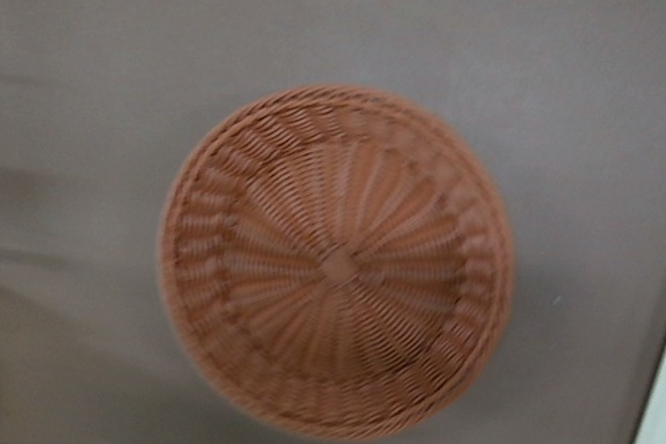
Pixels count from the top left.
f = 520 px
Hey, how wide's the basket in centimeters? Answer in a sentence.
Measured across, the basket comes to 29.0 cm.

